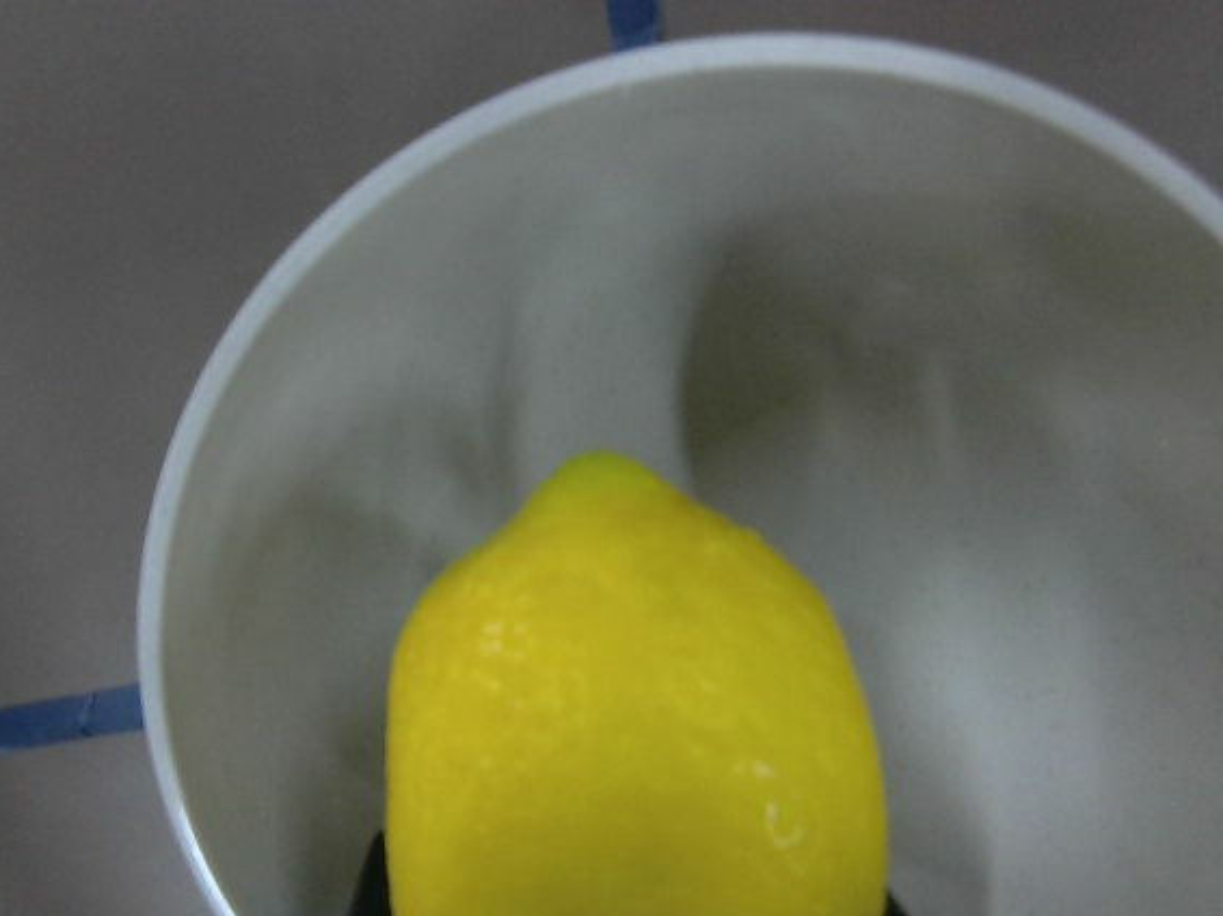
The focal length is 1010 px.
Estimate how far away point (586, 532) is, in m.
0.142
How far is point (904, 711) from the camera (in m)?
0.189
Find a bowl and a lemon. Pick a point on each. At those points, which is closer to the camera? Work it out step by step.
Bowl: pixel (889, 297), depth ≈ 18.6 cm
Lemon: pixel (640, 819), depth ≈ 13.0 cm
Depths: 13.0 < 18.6
Closer to the camera: lemon
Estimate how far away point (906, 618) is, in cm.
18.6
